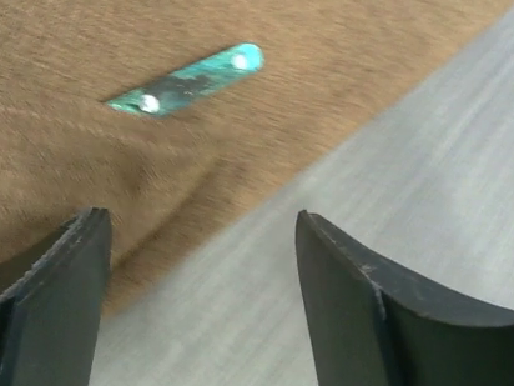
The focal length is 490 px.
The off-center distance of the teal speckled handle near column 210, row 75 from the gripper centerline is 0.3 centimeters to the right.
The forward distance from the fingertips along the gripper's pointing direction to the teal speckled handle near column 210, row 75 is 6.2 centimeters.
